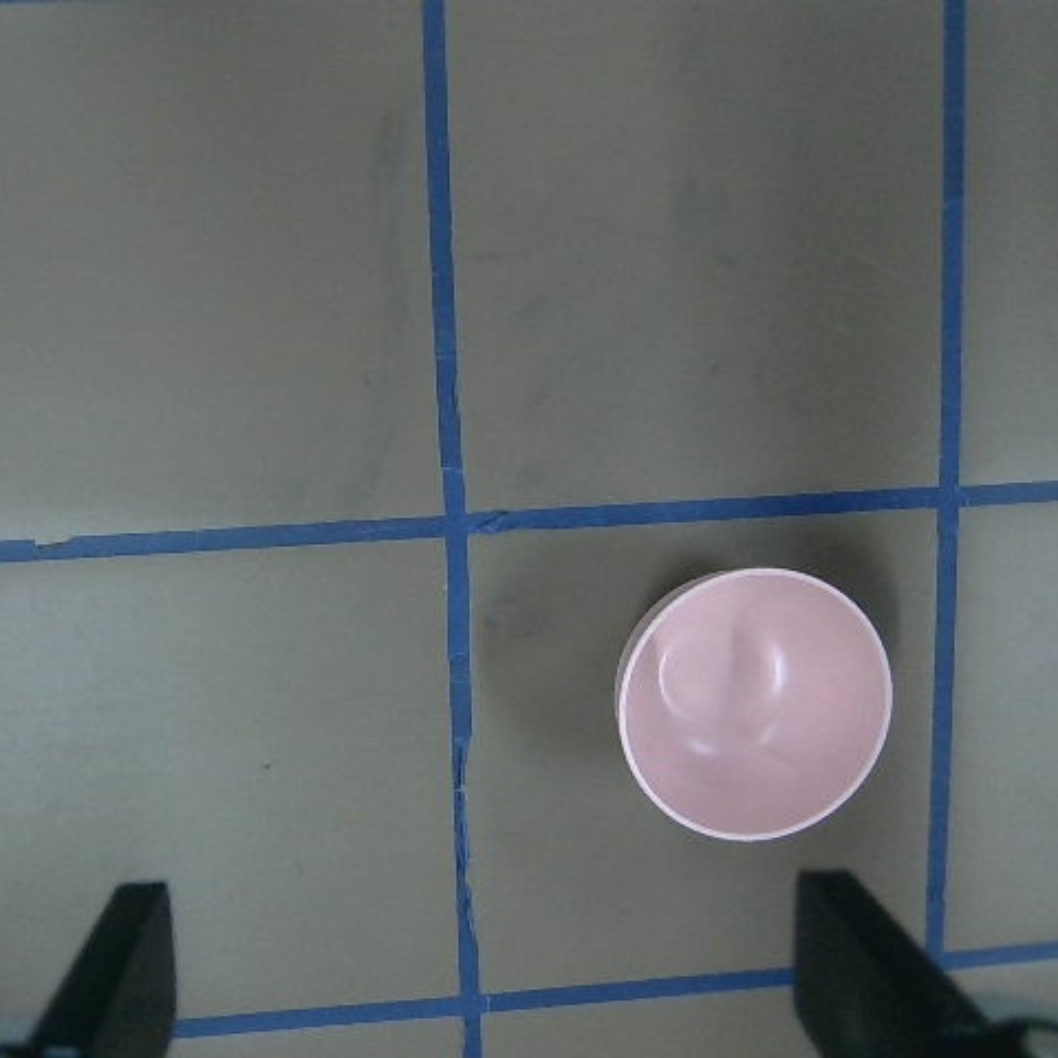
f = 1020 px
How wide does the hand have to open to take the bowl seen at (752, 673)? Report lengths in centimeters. roughly 11.5 centimeters
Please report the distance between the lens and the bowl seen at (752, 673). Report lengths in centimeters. roughly 47.9 centimeters
